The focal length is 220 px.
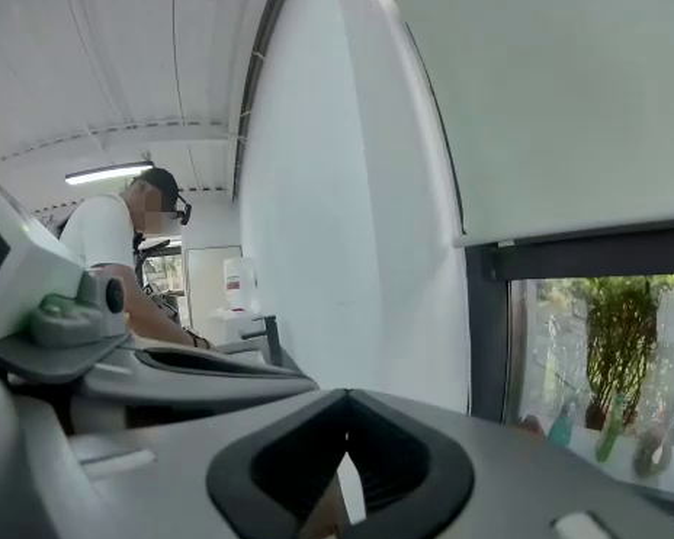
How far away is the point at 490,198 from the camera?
305 mm

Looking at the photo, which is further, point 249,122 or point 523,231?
point 249,122

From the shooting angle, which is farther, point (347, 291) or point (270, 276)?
point (270, 276)

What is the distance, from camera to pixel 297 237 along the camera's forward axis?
0.63 metres

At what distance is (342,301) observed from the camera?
0.41 metres

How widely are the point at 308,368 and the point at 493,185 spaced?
0.67 meters

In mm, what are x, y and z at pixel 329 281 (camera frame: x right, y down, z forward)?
(-17, 24, 451)

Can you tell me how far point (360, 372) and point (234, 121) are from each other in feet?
8.09

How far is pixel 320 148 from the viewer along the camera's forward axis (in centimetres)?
44.1

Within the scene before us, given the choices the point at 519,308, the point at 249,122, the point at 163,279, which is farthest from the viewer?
the point at 163,279

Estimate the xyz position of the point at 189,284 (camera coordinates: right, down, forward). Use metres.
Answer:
(-2.298, 0.200, 3.066)

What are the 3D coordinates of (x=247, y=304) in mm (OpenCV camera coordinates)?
(-685, 261, 1600)

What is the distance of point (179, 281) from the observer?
3.34m

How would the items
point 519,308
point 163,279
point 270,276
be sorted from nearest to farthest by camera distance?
point 519,308 → point 270,276 → point 163,279

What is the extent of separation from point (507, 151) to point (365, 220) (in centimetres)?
25.4

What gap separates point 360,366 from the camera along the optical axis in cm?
36.2

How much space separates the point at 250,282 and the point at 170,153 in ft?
7.59

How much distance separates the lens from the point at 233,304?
1621 mm

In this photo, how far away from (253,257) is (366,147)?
1.52 metres

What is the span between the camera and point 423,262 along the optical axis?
33.7 cm

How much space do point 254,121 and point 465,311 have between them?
1.89m

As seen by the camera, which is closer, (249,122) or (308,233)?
(308,233)

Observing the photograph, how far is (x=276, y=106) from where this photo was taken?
821mm
